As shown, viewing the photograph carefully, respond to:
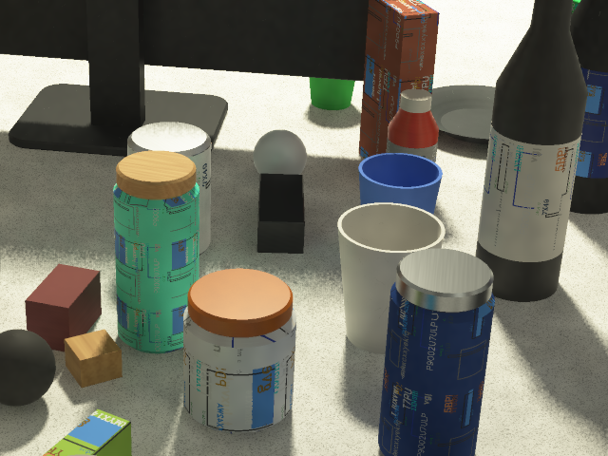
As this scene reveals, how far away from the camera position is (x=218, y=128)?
55.33 inches

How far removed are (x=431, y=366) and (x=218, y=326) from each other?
0.152 metres

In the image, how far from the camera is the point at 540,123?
1036 mm

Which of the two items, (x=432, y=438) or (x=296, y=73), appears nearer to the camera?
(x=432, y=438)

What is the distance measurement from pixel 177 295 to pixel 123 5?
0.447 meters

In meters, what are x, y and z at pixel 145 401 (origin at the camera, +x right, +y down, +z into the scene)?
(-0.119, 0.131, 0.960)

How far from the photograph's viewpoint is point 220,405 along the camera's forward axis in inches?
35.91

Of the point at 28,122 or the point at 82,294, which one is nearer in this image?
the point at 82,294

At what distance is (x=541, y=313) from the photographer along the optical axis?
3.605 feet

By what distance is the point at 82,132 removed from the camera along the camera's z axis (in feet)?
4.504

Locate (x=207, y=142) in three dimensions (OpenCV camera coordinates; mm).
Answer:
(-85, -76, 1124)

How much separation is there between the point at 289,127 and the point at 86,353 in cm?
53.0

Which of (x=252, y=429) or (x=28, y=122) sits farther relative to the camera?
(x=28, y=122)

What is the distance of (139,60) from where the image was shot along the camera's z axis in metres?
1.351

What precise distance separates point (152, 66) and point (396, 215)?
627 millimetres

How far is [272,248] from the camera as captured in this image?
3.838ft

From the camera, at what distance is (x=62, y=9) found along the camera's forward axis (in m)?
1.362
